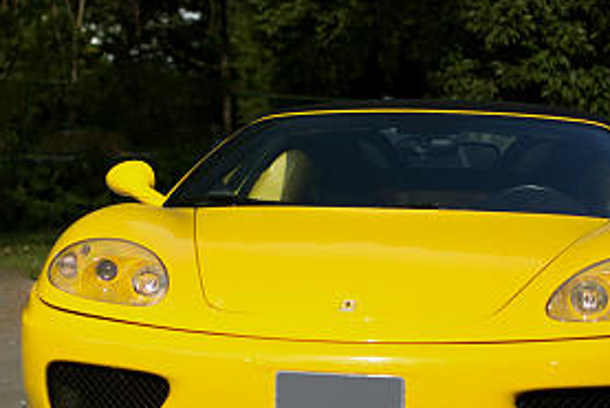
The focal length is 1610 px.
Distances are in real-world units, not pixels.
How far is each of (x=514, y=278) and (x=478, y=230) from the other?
40cm

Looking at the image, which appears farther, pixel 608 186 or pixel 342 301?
pixel 608 186

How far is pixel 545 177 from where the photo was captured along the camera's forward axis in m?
5.89

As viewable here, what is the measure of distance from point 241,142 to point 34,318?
1493 mm

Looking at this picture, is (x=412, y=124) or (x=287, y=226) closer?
(x=287, y=226)

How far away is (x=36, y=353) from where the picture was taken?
4.70 meters

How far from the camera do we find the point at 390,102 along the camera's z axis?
20.4 ft

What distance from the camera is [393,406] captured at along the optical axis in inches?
170

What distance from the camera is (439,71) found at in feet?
87.1

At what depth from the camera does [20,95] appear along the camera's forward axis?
23.5 meters

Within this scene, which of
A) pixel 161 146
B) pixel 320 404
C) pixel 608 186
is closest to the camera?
pixel 320 404

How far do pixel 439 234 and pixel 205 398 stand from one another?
97 cm

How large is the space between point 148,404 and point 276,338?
42cm

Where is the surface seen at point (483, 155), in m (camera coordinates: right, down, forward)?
(0.78, -0.21, 7.17)

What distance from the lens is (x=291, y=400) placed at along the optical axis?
4.34m

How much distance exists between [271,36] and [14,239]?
1799 cm

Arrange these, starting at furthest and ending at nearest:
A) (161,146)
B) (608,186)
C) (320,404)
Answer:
(161,146) → (608,186) → (320,404)

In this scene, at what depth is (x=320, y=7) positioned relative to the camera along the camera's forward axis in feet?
109

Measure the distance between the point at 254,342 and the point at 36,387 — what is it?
0.74 m

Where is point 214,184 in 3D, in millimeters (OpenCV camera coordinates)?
(-325, -71, 5808)

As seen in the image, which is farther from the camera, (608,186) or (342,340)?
(608,186)

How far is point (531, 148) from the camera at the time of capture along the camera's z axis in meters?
6.09

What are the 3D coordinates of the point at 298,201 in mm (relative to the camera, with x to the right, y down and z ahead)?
(-24, -8, 5832)
